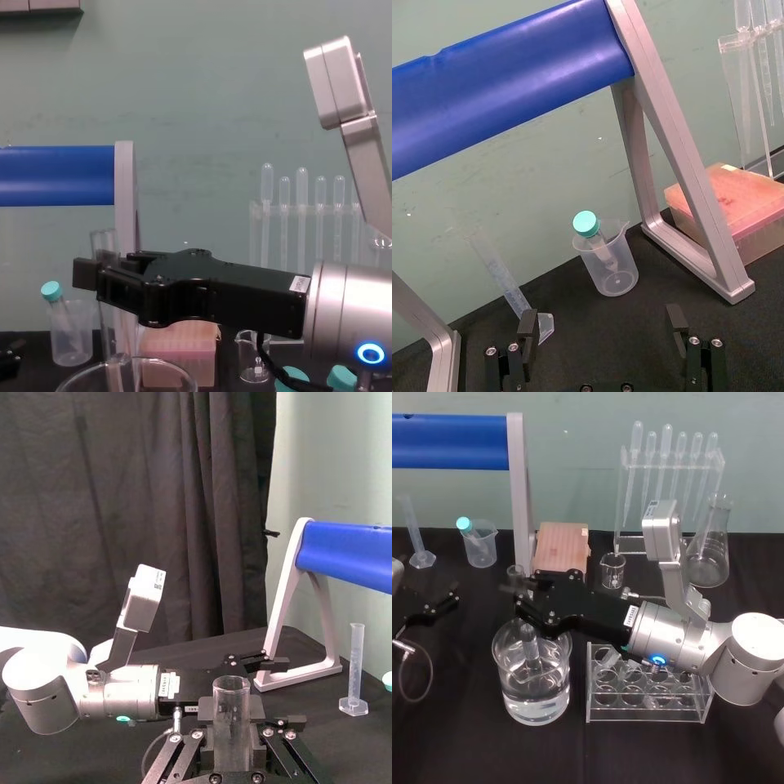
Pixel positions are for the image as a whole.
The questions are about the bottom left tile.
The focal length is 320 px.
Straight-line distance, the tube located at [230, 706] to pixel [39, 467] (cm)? 112.4 cm.
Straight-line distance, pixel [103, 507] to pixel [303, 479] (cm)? 68.7 cm.
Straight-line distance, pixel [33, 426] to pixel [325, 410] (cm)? 89.0 cm.
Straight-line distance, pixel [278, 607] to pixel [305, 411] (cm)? 83.5 cm.
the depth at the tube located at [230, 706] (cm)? 14.3 cm.
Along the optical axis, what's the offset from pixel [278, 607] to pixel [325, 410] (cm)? 44.0 cm.
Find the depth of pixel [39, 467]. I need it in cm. 104.3 cm.
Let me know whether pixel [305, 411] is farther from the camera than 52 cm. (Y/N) Y.
